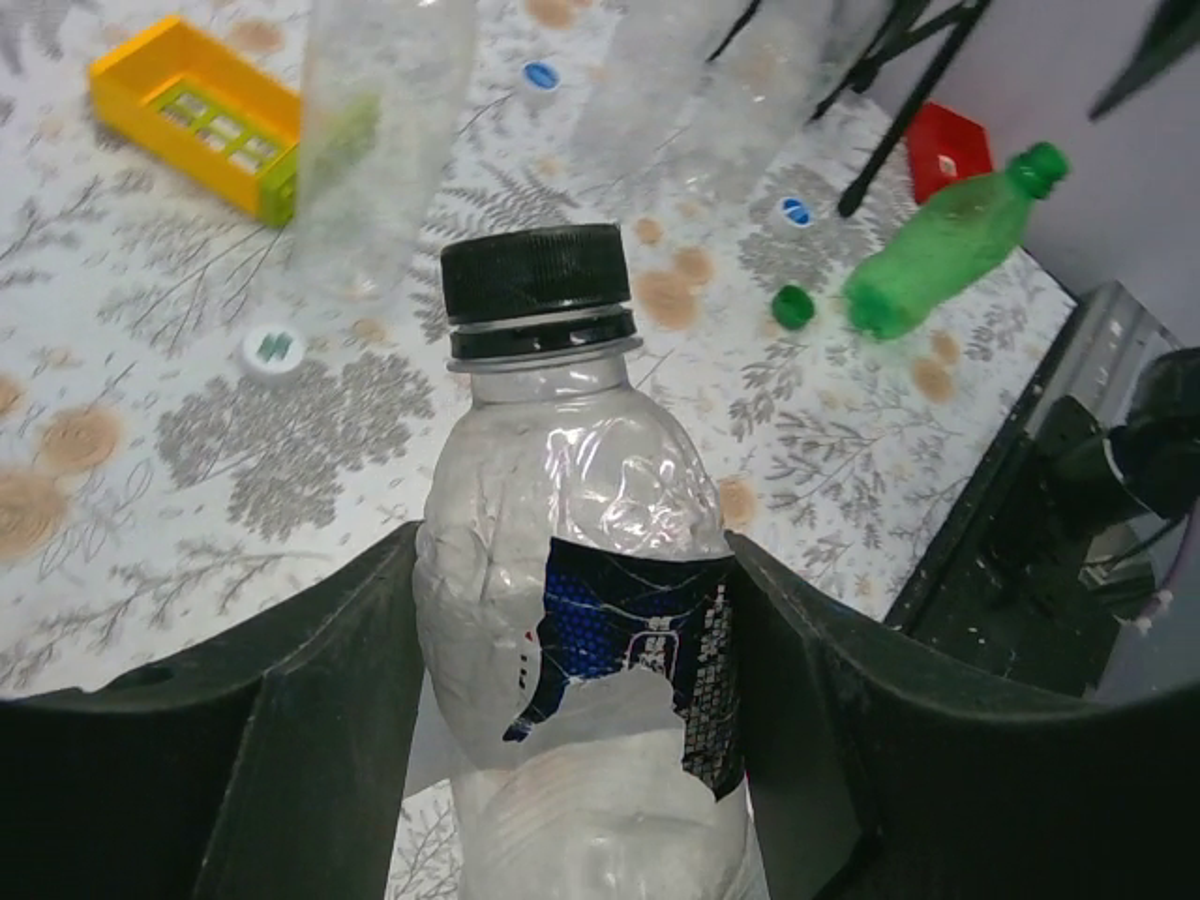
**Question:** Depth check: which is nearer the camera, the white cap at (272, 351) or the bottle at (964, 233)?
**Answer:** The white cap

**Question:** To grasp the bottle at (964, 233), what opening width is needed, in inches? No need to be exact.
**Answer:** 2 in

**Question:** Farther one, the label at (623, 614) or the small green cap at (1039, 167)?
**Answer:** The small green cap

**Question:** Can the hand, opened 2 in, get around the white cap at (272, 351)? Yes or no?
**Answer:** Yes

**Question:** what's the real distance the bottle at (964, 233) to the small green cap at (1039, 167)
In inches, please. No need to be exact.
**Answer:** 2 in

